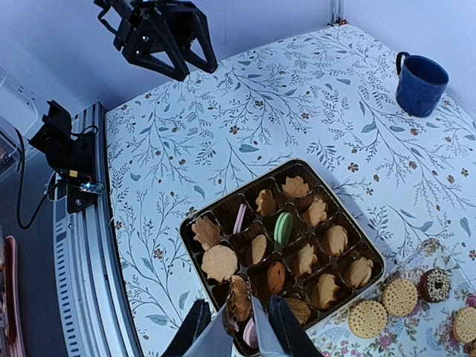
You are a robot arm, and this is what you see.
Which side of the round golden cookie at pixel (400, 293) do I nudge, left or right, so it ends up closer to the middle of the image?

Right.

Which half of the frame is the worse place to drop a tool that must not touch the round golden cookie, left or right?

Right.

